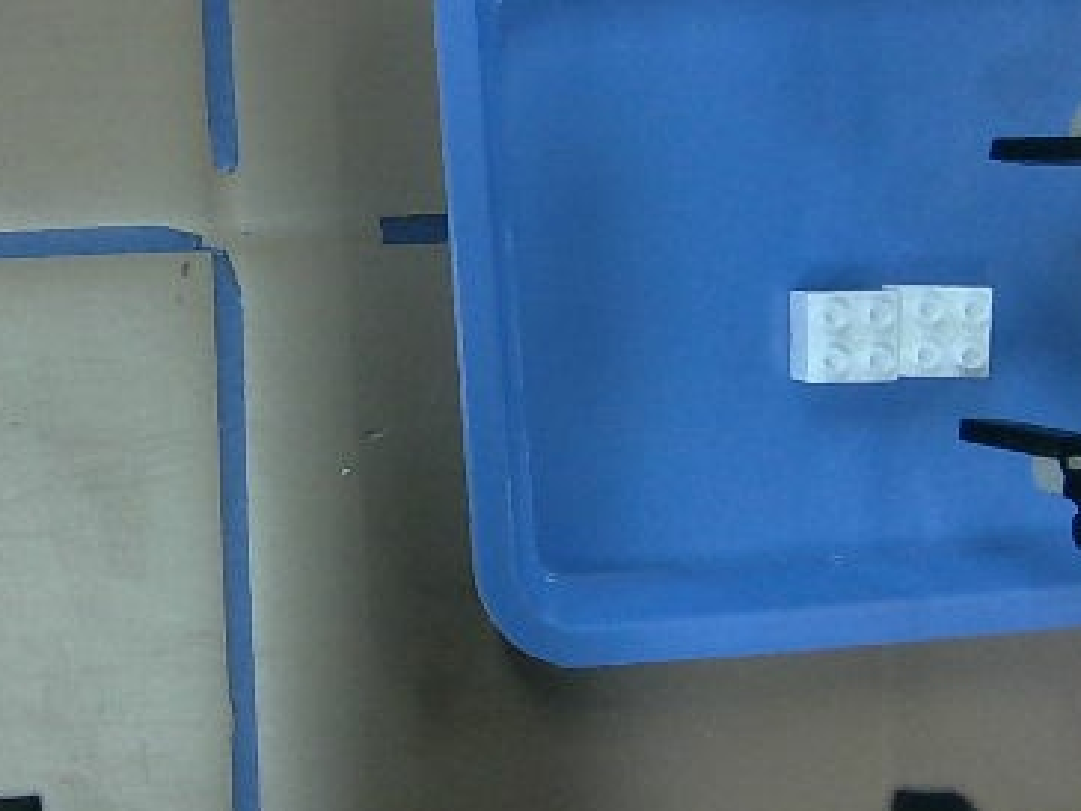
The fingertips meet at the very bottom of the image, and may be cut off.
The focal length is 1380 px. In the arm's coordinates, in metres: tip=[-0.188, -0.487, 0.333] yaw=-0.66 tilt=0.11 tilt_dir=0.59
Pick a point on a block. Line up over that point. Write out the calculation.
Block: pixel (844, 331)
Where the gripper would land: (377, 464)
Error right in the image ≈ 0.165 m
Error up in the image ≈ 0.045 m
Image right, in the arm's axes = (cos(yaw), sin(yaw)) = (cos(-0.66), sin(-0.66)) = (0.790, -0.613)
Image up, in the arm's axes = (-sin(yaw), cos(yaw)) = (0.613, 0.790)
Move = error right · image right + error up · image up = 0.165 · (0.790, -0.613) + 0.045 · (0.613, 0.790) = (0.158, -0.066) m
Goal = tip + move = (-0.188, -0.487) + (0.158, -0.066) = (-0.030, -0.553) m
Distance to move = √(0.158² + (-0.066)²) = 0.171 m
Lined up before moving (within 0.02 m)? 0.171 ≥ 0.02, so no
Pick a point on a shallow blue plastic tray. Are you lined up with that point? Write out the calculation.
Shallow blue plastic tray: pixel (732, 93)
Where the gripper would land: (377, 464)
Error right in the image ≈ 0.132 m
Error up in the image ≈ 0.132 m
Image right, in the arm's axes = (cos(yaw), sin(yaw)) = (cos(-0.66), sin(-0.66)) = (0.790, -0.613)
Image up, in the arm's axes = (-sin(yaw), cos(yaw)) = (0.613, 0.790)
Move = error right · image right + error up · image up = 0.132 · (0.790, -0.613) + 0.132 · (0.613, 0.790) = (0.185, 0.023) m
Goal = tip + move = (-0.188, -0.487) + (0.185, 0.023) = (-0.003, -0.464) m
Distance to move = √(0.185² + 0.023²) = 0.186 m
Lined up (within 0.02 m)? 0.186 ≥ 0.02, so no
